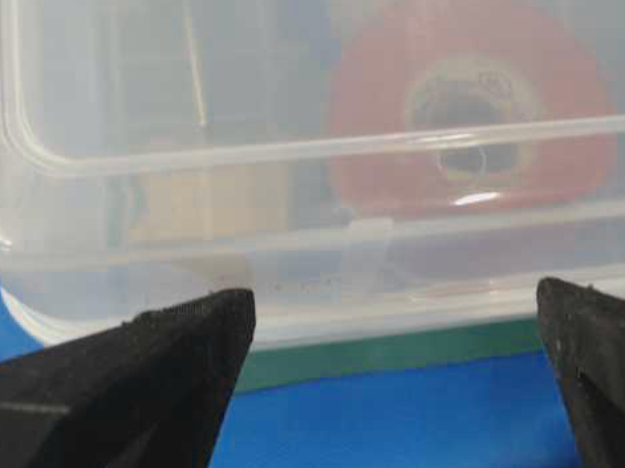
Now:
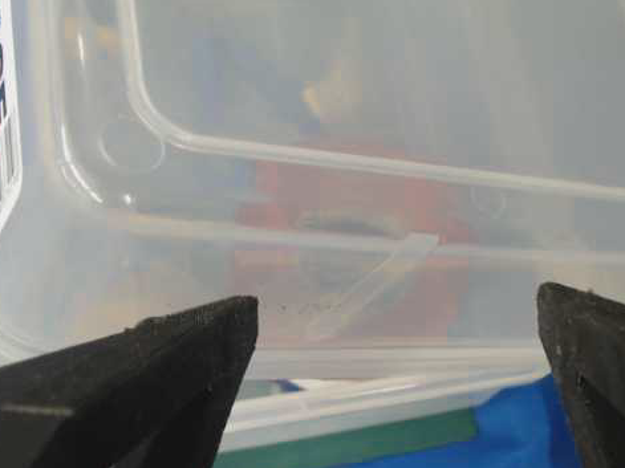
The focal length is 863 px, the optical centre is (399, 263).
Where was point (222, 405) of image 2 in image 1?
on the gripper
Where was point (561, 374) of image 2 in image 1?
on the gripper
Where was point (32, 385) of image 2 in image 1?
on the gripper
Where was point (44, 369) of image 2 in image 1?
on the gripper
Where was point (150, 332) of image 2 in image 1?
on the gripper
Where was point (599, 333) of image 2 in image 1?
on the gripper
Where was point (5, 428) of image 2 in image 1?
on the gripper
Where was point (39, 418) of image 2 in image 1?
on the gripper
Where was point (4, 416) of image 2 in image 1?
on the gripper
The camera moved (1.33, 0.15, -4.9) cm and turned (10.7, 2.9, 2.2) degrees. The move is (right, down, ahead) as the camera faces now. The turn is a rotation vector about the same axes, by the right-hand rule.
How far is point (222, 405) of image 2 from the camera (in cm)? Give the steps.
Same point in image 1: it moves with the camera, so can't triangulate
Depth ≈ 13.7 cm
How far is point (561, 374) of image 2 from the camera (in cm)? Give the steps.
Same point in image 1: it moves with the camera, so can't triangulate
Depth ≈ 14.1 cm
